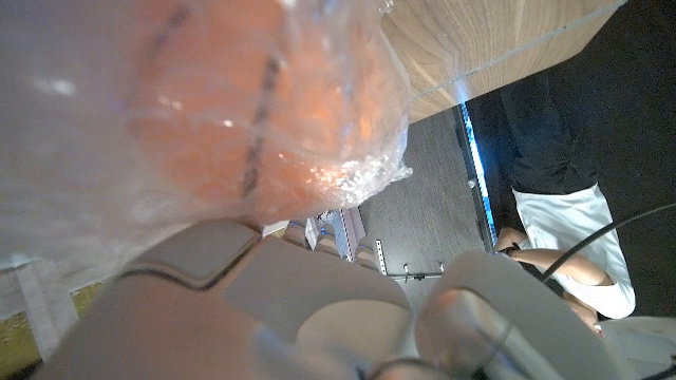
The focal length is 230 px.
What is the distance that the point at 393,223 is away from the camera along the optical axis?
1.91m

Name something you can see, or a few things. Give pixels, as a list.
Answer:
- wrap [349,158]
- ball [248,111]

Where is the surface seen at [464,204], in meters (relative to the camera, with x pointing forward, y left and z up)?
(1.659, -0.861, -0.039)

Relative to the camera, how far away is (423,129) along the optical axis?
1.71m

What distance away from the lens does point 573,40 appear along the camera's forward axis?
0.37 meters

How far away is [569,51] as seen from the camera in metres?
0.41

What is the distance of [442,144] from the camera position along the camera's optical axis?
5.454ft

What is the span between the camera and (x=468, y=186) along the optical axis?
1627 millimetres

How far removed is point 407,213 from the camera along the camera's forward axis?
1.85 metres

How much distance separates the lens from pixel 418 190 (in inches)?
70.36

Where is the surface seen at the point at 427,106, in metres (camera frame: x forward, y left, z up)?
(0.515, -0.186, 0.187)

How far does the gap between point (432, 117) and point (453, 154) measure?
11.18 inches
